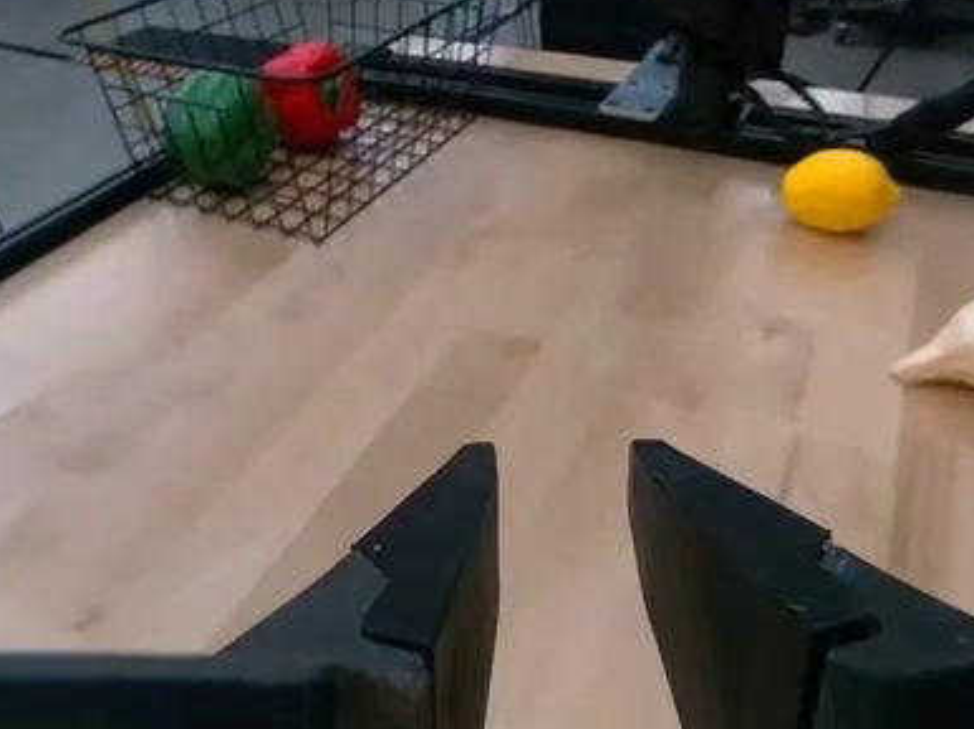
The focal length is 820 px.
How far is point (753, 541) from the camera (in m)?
0.074
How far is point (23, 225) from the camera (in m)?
0.553
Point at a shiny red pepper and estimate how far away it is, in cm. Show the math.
Position in the image: (314, 99)
Endpoints: (293, 45), (335, 140)
Apparent size = √((335 - 293)² + (140 - 45)²) = 104 px
Actual size ≈ 8.0 cm
Depth = focal length × actual size / apparent size = 820 × 8.0 / 104 = 63.1 cm
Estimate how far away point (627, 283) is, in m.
0.510
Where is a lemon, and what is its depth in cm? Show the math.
Position in the image: (841, 192)
Endpoints: (783, 191), (899, 191)
Apparent size = 899 - 783 = 116 px
Actual size ≈ 7.2 cm
Depth = focal length × actual size / apparent size = 820 × 7.2 / 116 = 50.9 cm
